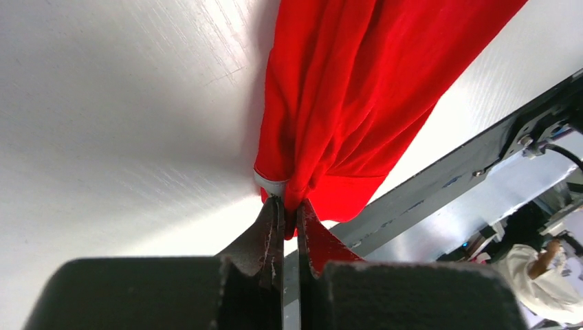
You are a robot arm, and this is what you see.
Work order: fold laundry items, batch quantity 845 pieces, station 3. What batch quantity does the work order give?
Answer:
845 pieces
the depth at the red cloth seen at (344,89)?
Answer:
The depth at the red cloth seen at (344,89) is 10.6 centimetres.
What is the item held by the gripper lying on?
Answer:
A white table surface
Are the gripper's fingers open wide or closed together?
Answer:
Closed together
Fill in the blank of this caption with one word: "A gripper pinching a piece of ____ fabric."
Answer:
Red
